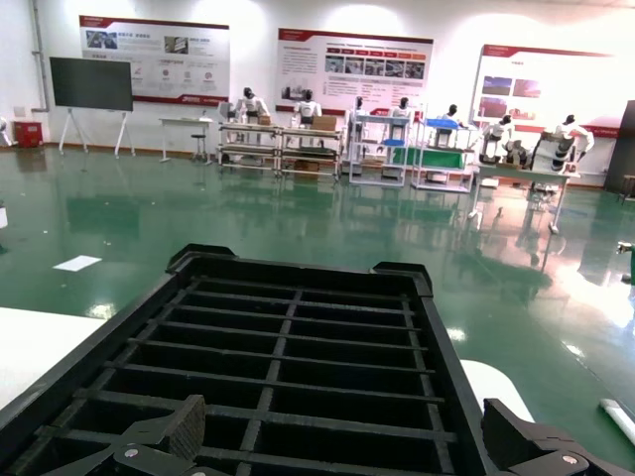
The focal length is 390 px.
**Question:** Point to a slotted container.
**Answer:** (299, 273)

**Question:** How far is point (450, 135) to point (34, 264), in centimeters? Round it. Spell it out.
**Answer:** five hundred twenty-three centimetres

